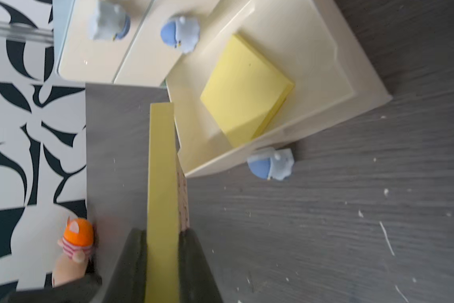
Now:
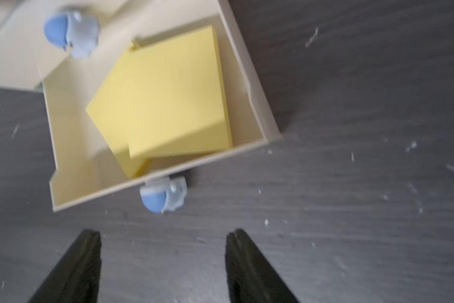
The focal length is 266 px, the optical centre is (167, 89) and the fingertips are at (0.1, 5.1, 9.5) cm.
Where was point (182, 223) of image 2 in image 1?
[294, 195]
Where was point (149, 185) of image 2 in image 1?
[253, 155]
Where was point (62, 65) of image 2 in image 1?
[179, 62]
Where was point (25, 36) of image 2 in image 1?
[150, 43]
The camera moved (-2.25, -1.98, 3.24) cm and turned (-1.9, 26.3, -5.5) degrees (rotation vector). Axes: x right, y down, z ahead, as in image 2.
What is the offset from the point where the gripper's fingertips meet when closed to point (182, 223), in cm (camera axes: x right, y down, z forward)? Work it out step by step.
Match in image 1: (294, 195)
Lens distortion: small
Corrected for the turn = (294, 195) rotated by (1.9, -26.3, 5.5) degrees = (154, 181)
Shift in y = 181 - 223 = -42 px
Pixels from centre = 181 - 89 = 92 px
Depth = (focal length × move down - pixels from centre × move ahead) / shift = (266 × (-1.98) - 92 × 3.24) / (-42) = (-526.68 - 298.08) / (-42) = -824.76 / (-42) = 19.6 cm
Right of the camera ≈ 1.1 cm
Down from the camera ≈ 9.2 cm
Offset = (right, down, depth) - fingertips = (1.1, 9.2, 19.6) - (0.1, 5.1, 9.5) = (1.0, 4.1, 10.1) cm
Would closing now pinch that exact spot? no
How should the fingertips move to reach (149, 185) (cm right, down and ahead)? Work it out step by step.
Match in image 1: (253, 155)
Lens distortion: small
Corrected for the turn = (253, 155) rotated by (1.9, -26.3, 5.5) degrees = (122, 145)
Shift in y = 145 - 185 = -40 px
Pixels from centre = 145 - 89 = 56 px
Depth = (focal length × move down - pixels from centre × move ahead) / shift = (266 × (-1.98) - 56 × 3.24) / (-40) = (-526.68 - 181.44) / (-40) = -708.12 / (-40) = 17.7 cm
Right of the camera ≈ -1.2 cm
Down from the camera ≈ 6.0 cm
Offset = (right, down, depth) - fingertips = (-1.2, 6.0, 17.7) - (0.1, 5.1, 9.5) = (-1.3, 0.9, 8.2) cm
Would closing now pinch that exact spot? no
